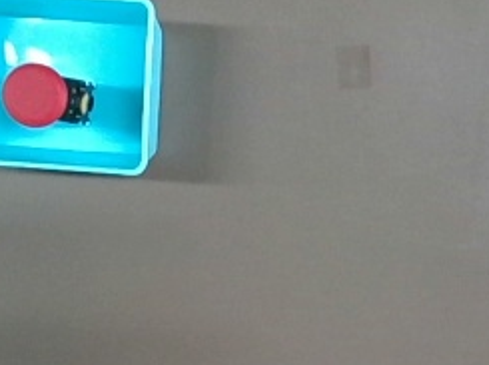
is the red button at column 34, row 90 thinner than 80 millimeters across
yes
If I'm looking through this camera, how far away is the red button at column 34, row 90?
It's about 45.9 centimeters away.
